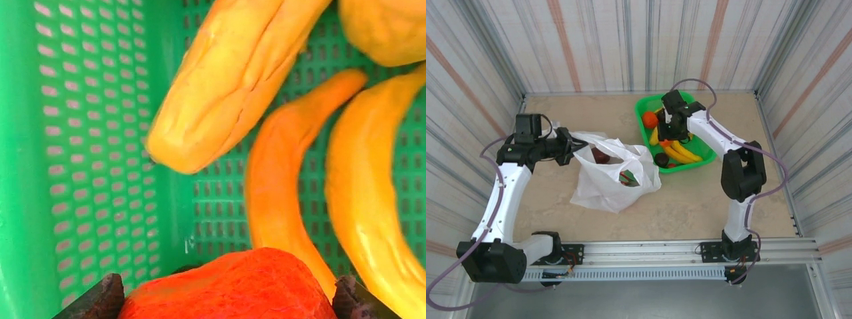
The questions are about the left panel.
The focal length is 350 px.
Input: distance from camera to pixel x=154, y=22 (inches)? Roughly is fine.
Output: It's roughly 7 inches from the lens.
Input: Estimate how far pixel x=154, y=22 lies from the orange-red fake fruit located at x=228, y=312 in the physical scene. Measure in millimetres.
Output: It comes to 163 millimetres.
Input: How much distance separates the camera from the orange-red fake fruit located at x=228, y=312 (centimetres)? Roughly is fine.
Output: About 7 centimetres from the camera.
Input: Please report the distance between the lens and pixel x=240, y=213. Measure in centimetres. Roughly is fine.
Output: 20 centimetres from the camera.
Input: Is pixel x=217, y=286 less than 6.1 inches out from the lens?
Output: yes
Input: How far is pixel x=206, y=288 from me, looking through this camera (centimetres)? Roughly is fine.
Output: About 8 centimetres.
